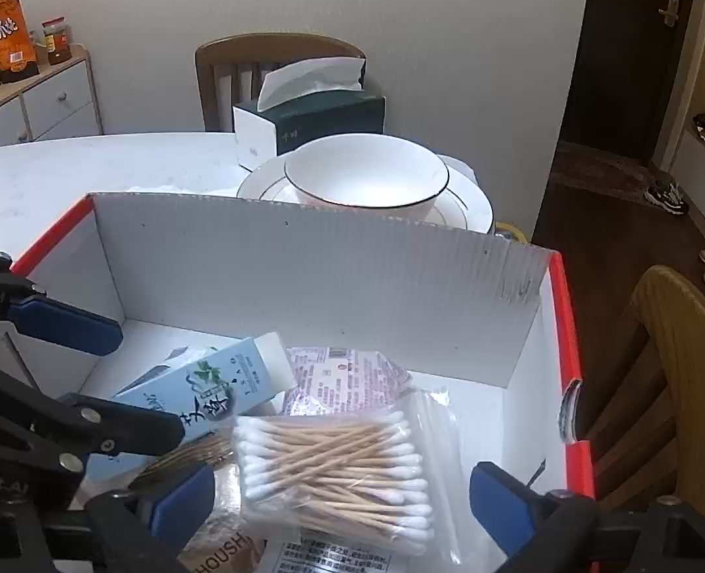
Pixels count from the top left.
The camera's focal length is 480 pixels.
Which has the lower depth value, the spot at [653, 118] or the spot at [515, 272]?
The spot at [515, 272]
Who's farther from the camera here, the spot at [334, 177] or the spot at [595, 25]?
The spot at [595, 25]
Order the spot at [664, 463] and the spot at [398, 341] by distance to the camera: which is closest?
The spot at [398, 341]
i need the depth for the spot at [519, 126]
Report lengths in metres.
Approximately 1.165 m
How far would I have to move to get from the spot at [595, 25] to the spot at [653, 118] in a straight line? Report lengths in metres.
Approximately 0.674 m
